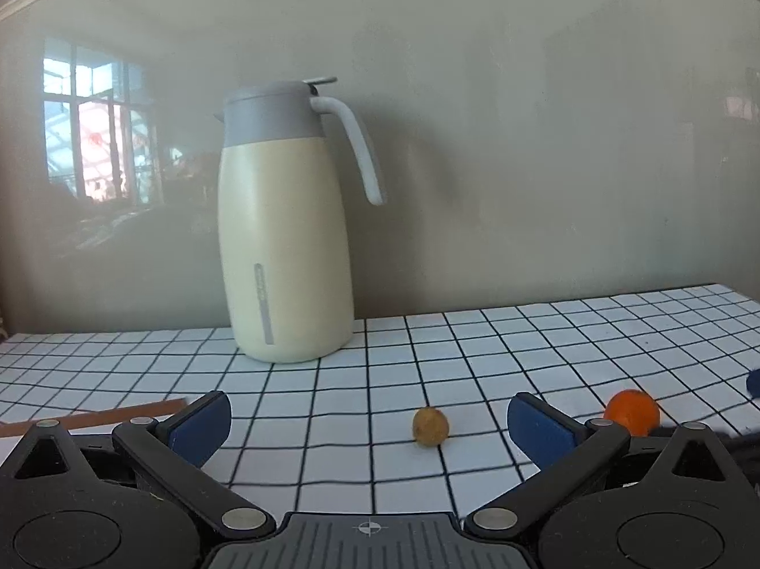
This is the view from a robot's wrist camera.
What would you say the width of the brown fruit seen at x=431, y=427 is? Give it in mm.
My estimate is 27 millimetres.
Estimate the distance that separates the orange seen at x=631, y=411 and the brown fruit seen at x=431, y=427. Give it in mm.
Roughly 145 millimetres.
